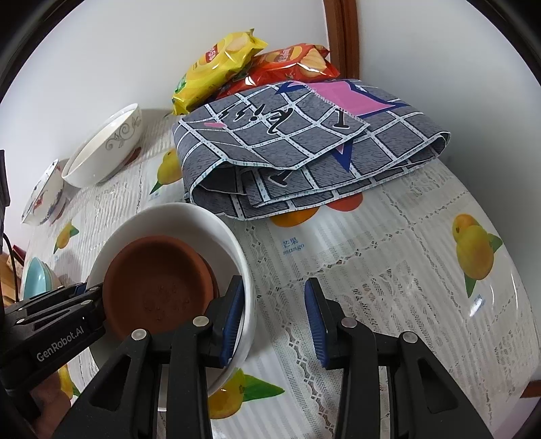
Does the spot at pixel (x=181, y=146) appear deeper in the image than the brown saucers near (x=158, y=280)? Answer yes or no. Yes.
Does the spot at pixel (x=346, y=128) appear deeper in the image than the spot at pixel (x=246, y=77)? Answer yes or no. No.
Does the spot at pixel (x=201, y=308) appear deeper in the image than the spot at pixel (x=300, y=109)? Answer yes or no. No.
Does the spot at pixel (x=359, y=181) appear deeper in the image than the spot at pixel (x=124, y=269)? Answer yes or no. Yes.
Next, the distance between the brown saucers near (x=158, y=280) and the spot at pixel (x=346, y=128). I need it in cm. Leave out the unit. 20.1
Quick check: how far is the spot at pixel (x=201, y=308) from the spot at pixel (x=124, y=269) in cm? Leave out the unit. 5.4
